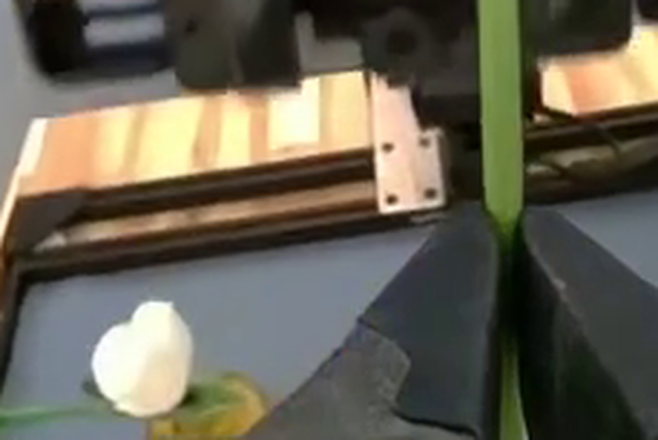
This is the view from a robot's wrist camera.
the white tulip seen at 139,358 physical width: 3.2 cm
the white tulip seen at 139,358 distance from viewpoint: 30.6 cm
